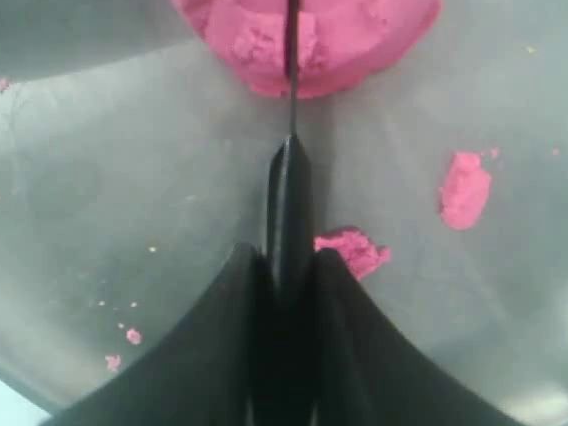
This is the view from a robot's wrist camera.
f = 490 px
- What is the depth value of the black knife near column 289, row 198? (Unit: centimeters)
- It's about 11.7 cm away.
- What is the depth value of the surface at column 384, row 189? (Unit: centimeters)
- It's about 13.6 cm away.
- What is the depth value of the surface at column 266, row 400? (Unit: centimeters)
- It's about 10.7 cm away.
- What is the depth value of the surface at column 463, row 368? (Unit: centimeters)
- It's about 14.2 cm away.
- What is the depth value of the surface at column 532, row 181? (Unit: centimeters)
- It's about 13.5 cm away.
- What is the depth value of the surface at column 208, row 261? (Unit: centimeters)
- It's about 13.9 cm away.
